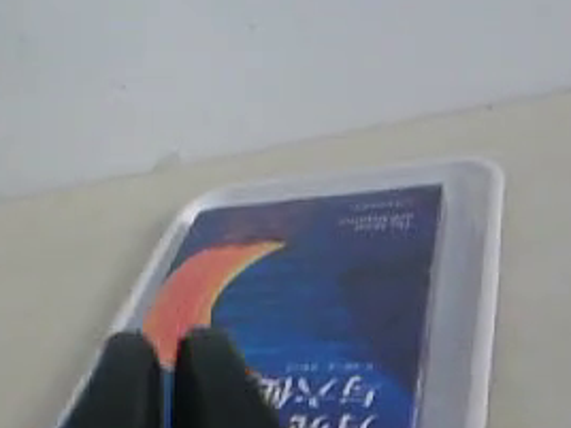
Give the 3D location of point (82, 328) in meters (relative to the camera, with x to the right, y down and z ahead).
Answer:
(-0.114, 0.064, 0.585)

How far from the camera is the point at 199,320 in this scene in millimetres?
536

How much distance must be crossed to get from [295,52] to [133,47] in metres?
0.11

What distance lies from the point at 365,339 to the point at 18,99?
35.5cm

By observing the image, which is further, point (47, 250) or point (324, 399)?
point (47, 250)

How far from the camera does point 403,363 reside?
47.0 cm

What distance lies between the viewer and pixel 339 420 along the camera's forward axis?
0.45 metres

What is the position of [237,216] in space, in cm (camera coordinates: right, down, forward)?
(-2.8, 0.1, 62.4)

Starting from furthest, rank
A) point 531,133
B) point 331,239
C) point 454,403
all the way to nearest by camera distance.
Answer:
point 531,133
point 331,239
point 454,403

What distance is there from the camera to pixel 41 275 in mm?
651

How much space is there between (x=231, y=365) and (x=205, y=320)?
1.413 ft

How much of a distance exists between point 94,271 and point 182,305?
10.7 centimetres

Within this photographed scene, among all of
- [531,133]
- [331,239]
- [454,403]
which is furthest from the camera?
[531,133]

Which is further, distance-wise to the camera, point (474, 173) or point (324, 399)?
point (474, 173)

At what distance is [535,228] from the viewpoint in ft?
1.82

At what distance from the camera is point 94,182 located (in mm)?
754

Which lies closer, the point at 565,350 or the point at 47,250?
the point at 565,350

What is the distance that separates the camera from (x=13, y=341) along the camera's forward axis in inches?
23.33

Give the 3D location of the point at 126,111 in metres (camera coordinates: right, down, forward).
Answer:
(-0.110, -0.071, 0.722)

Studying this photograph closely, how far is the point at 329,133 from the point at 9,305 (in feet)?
0.79

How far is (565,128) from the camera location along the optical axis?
0.64 meters

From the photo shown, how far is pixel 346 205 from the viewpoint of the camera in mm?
599

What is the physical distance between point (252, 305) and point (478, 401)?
13.3cm
